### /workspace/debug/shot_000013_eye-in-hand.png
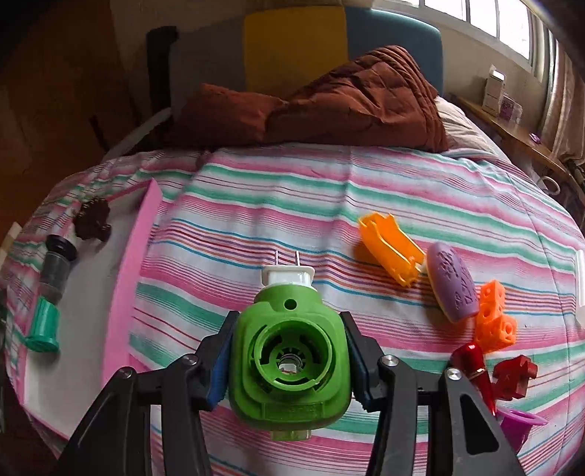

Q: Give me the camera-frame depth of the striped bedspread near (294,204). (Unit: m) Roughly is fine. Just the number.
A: 0.24
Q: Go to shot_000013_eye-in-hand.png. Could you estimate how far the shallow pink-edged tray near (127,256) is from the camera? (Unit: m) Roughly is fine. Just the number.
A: 0.17
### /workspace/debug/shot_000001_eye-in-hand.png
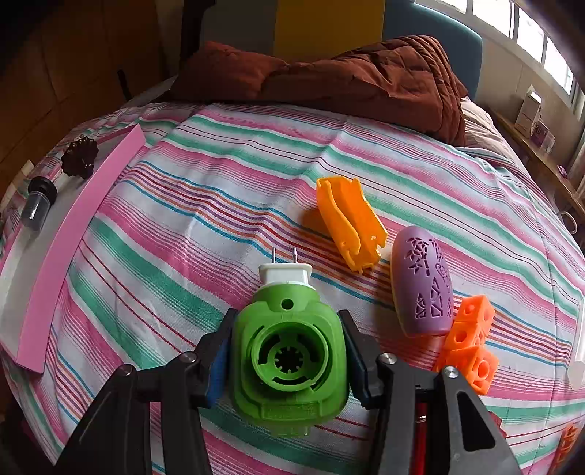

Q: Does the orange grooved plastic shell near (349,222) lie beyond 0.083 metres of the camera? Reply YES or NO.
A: YES.
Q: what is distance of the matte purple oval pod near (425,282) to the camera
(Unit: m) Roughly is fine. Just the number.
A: 0.11
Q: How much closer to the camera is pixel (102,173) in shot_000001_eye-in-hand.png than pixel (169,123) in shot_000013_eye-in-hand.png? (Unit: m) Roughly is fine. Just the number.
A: 0.69
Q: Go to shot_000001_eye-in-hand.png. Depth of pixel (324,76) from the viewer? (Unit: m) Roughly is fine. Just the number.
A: 0.22
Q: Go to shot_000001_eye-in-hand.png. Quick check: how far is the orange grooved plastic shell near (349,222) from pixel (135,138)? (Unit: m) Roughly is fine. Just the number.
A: 0.28
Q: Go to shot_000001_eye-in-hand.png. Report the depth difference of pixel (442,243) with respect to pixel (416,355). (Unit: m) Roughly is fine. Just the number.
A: 0.04
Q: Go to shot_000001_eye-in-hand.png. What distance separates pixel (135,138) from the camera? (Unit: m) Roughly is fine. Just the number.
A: 0.21
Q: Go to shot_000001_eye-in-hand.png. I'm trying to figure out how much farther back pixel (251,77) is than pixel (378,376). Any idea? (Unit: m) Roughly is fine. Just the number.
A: 0.17
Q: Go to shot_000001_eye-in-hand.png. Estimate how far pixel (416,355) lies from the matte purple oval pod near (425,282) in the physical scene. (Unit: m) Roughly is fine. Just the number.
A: 0.04
